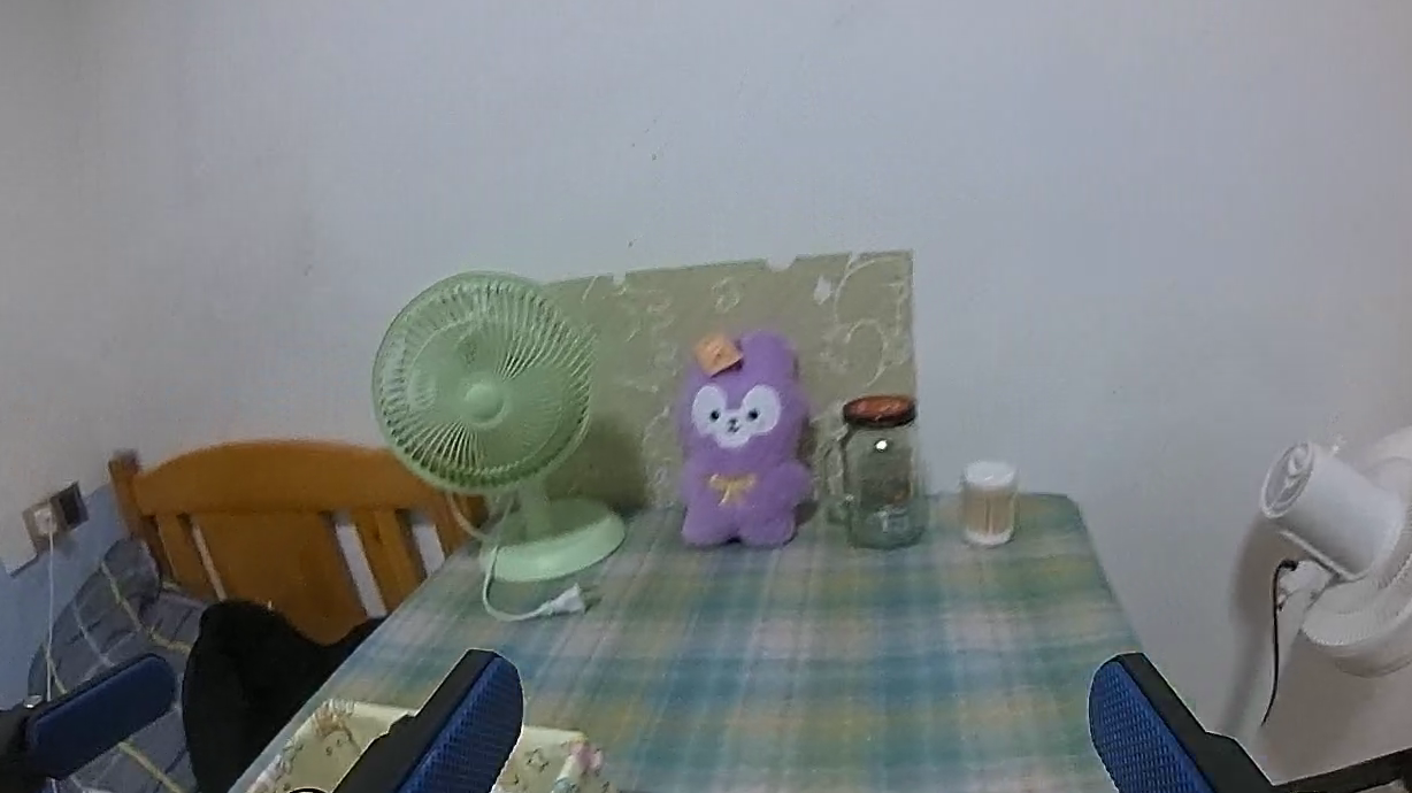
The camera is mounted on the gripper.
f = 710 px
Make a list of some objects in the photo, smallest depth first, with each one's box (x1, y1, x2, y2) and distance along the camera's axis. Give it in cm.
green desk fan: [373, 272, 626, 606], 57.5 cm
glass jar: [838, 395, 928, 549], 68.5 cm
purple plush toy: [676, 332, 812, 546], 70.4 cm
wooden headboard: [109, 441, 481, 642], 89.6 cm

